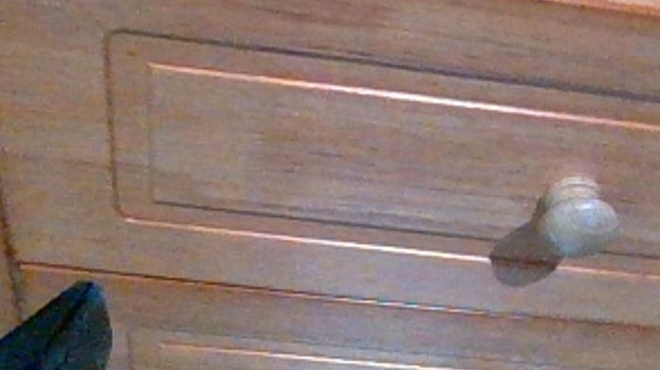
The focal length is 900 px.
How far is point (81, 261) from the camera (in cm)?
31.7
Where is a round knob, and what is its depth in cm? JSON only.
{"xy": [575, 223], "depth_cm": 27.5}
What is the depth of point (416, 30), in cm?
24.6
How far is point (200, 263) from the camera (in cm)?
31.6
